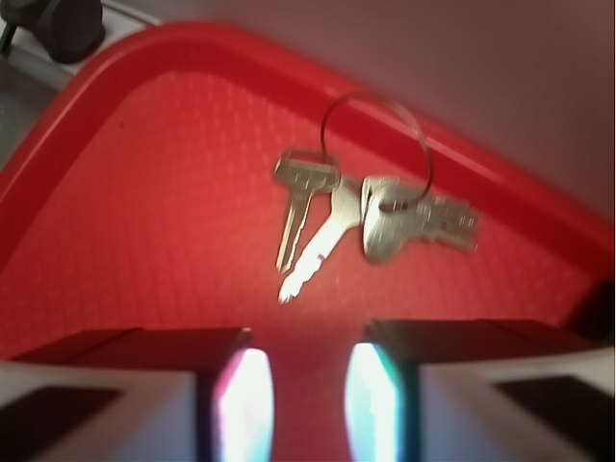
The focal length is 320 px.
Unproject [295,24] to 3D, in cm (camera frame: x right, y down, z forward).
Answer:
(0.1, -11.2, 16.3)

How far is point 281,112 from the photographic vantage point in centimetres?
15.0

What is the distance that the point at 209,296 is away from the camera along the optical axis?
13.0 centimetres

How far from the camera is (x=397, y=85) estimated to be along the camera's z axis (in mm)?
152

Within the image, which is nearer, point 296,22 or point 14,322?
point 14,322

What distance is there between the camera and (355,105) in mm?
136

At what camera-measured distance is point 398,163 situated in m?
0.143

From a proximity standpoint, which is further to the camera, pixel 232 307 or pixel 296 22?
pixel 296 22

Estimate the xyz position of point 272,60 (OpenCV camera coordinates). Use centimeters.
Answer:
(-0.9, -7.9, 14.0)

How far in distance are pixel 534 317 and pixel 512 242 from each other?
0.110ft

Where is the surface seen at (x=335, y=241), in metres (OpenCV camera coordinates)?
(0.018, 0.002, 0.134)

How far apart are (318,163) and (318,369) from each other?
87mm

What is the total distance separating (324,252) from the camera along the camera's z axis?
0.133 meters

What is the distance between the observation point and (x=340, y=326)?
0.128m

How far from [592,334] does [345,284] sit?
10.1 centimetres

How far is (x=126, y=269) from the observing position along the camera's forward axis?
0.433 ft

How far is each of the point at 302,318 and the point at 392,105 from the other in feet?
0.324

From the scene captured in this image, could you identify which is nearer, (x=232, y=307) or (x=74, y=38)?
(x=232, y=307)

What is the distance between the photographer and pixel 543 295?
13.2cm

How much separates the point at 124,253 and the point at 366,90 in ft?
0.414

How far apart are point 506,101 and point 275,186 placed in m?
0.117
